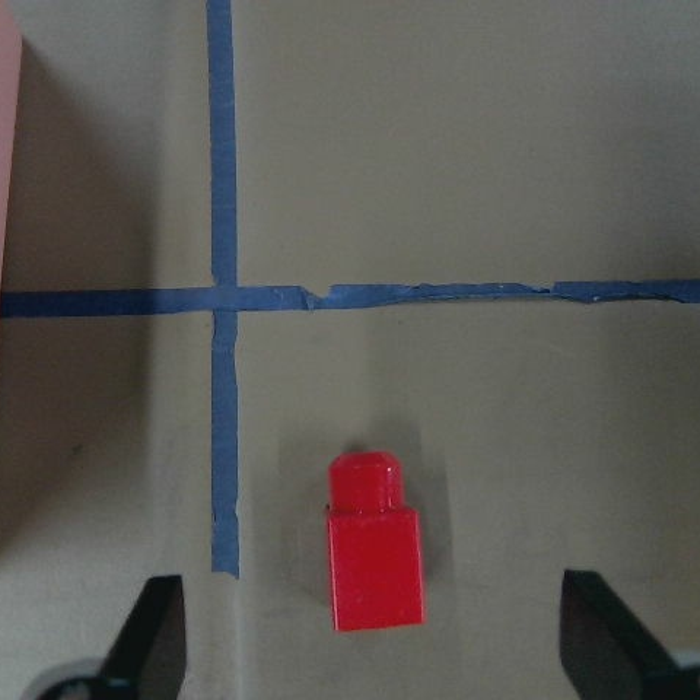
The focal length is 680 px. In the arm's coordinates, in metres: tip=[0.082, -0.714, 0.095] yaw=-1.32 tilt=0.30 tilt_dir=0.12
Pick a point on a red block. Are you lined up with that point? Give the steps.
Red block: pixel (376, 569)
Spot straight below the gripper: (348, 559)
Offset right in the image ≈ 0.010 m
Offset up in the image ≈ -0.004 m
Image right, in the arm's axes = (cos(yaw), sin(yaw)) = (cos(-1.32), sin(-1.32)) = (0.248, -0.969)
Image up, in the arm's axes = (-sin(yaw), cos(yaw)) = (0.969, 0.248)
Move = offset right · image right + offset up · image up = 0.010 · (0.248, -0.969) + (-0.004) · (0.969, 0.248) = (-0.001, -0.011) m
New position = tip + move = (0.082, -0.714) + (-0.001, -0.011) = (0.081, -0.725) m
Length of the move = √((-0.001)² + (-0.011)²) = 0.011 m
Lined up (within 0.02 m)? 0.011 < 0.02, so yes
